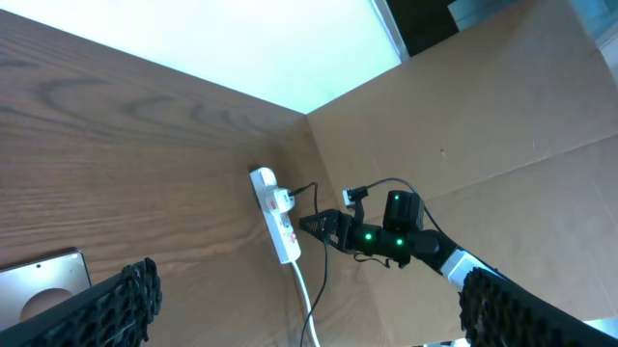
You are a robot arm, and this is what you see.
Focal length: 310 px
- proximity winner the point at 263,322 vs the point at 542,53: point at 263,322
- the point at 236,127 depth (from camera) (millimeters): 689
- lens-to-point at 405,163 distance (millimeters): 936
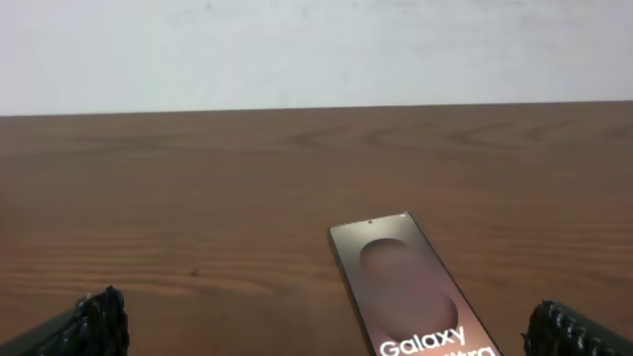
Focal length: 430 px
- proximity winner the point at 146,68 vs the point at 61,295: point at 61,295
- the point at 379,17 depth (from camera) (millimeters): 517
- lens-to-point at 520,144 distance (millimeters): 483
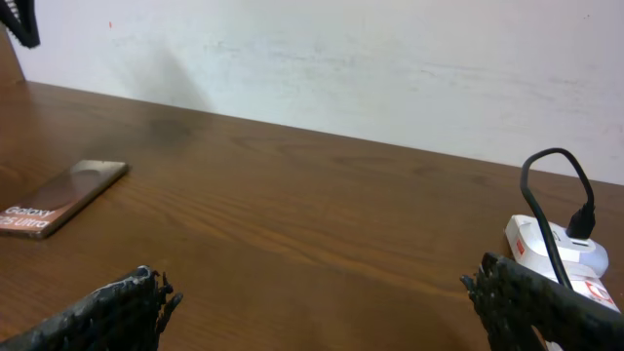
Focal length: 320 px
- proximity winner the point at 186,67 vs the point at 546,30: point at 546,30
- the point at 199,157 depth (from camera) (millimeters): 507
- lens-to-point at 202,247 distance (millimeters): 338
